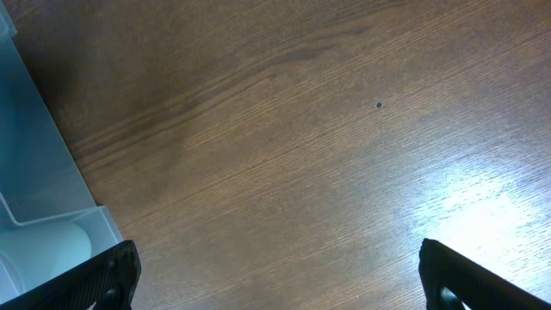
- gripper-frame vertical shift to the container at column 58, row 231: down: 4.0 inches
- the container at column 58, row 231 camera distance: 10.2 inches
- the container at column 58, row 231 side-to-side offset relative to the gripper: left: 8.0 inches
